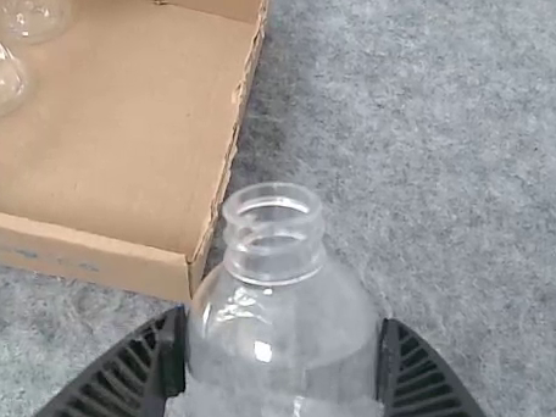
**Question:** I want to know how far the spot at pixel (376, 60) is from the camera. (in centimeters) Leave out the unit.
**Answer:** 31.7

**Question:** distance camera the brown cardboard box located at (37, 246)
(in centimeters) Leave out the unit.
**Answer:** 20.7

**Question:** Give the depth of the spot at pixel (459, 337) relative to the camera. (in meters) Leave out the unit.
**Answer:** 0.247

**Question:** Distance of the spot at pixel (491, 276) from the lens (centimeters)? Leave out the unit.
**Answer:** 26.1

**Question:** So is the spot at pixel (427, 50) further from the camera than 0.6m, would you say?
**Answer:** No

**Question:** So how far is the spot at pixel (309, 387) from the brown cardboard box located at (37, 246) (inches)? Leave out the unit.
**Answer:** 5.1

